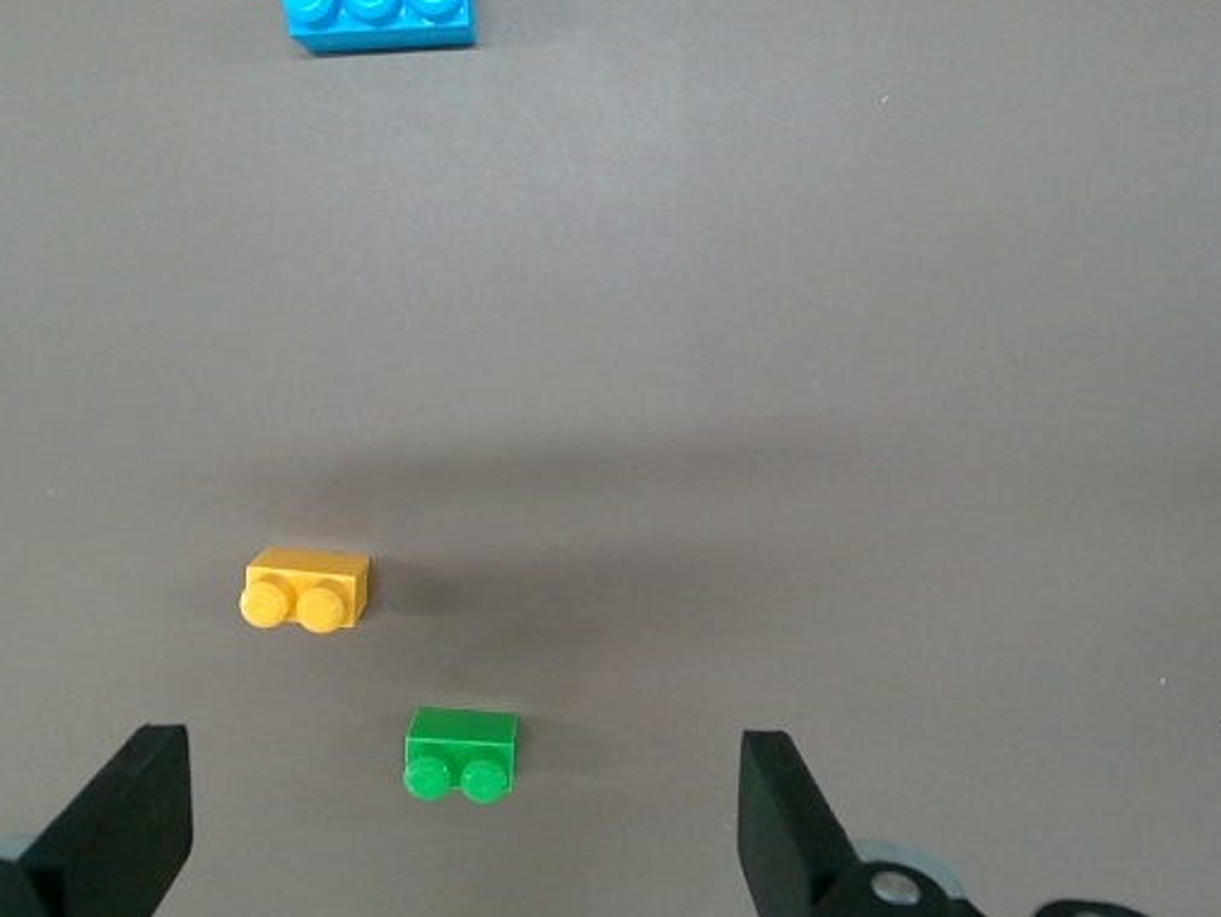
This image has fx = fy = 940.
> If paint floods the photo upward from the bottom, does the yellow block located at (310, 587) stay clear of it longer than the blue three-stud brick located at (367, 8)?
no
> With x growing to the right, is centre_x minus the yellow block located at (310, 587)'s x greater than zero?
yes
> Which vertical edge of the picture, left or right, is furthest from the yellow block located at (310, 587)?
right
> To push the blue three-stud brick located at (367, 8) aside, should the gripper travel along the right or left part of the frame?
left
